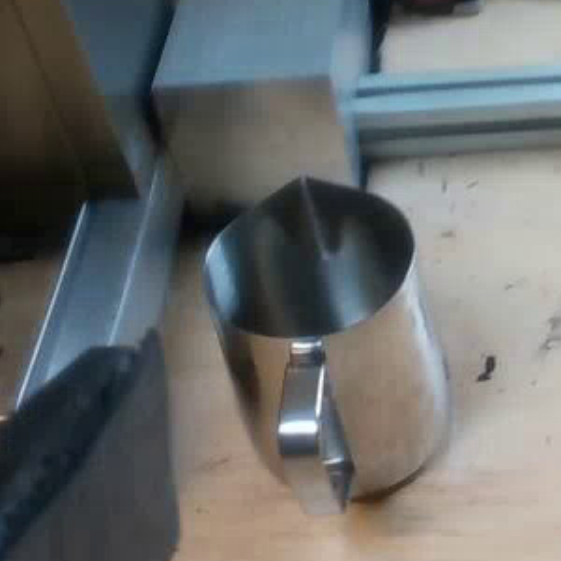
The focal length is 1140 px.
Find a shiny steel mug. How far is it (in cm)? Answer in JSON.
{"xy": [335, 361], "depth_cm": 36.2}
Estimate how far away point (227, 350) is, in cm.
38.1
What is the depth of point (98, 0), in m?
0.451
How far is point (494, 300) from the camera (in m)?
0.484
